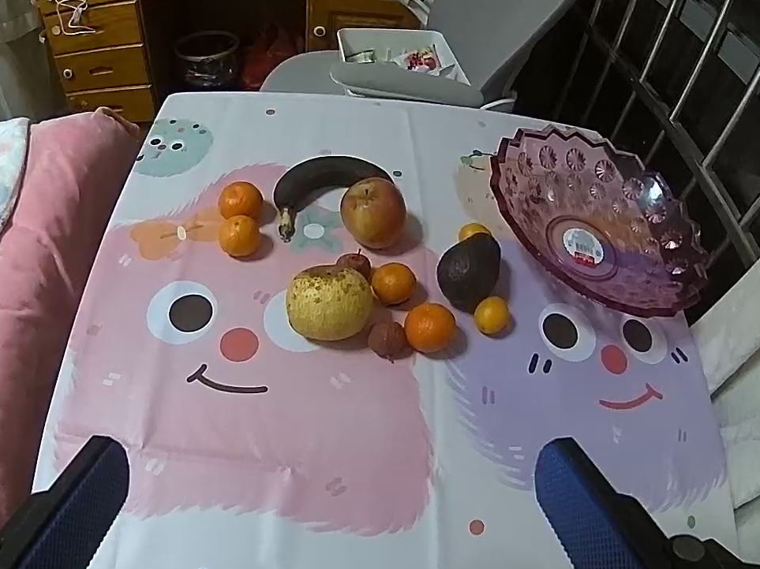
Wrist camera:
If the dark avocado were shoved sideways into the dark banana, which side of the dark avocado would take the hit, right or left, as the camera sees it?
A: right
B: left
Answer: B
If the image were rotated by 180 degrees, would the dark banana lie to the left or right of the dark avocado?
A: left
B: right
Answer: B
